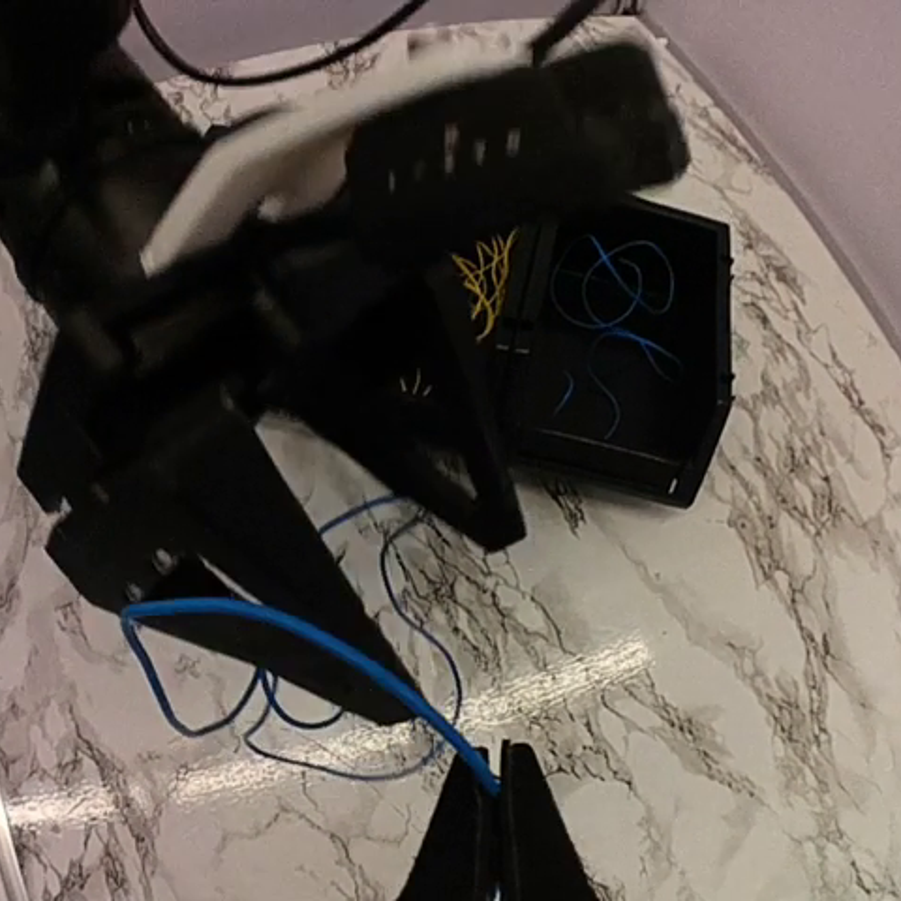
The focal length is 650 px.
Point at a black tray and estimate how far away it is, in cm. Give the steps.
Position in the image: (702, 402)
Opposite edges: (505, 309), (732, 373)
Size in pixels = √((732 − 505)² + (373 − 309)²) = 236 px
Real size ≈ 12.8 cm
Depth = focal length × real size / size in pixels = 650 × 12.8 / 236 = 35.3 cm
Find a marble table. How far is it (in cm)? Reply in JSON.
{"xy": [806, 622], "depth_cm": 36.2}
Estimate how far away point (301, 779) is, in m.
0.301
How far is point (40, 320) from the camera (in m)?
0.401
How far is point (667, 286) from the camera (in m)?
0.435
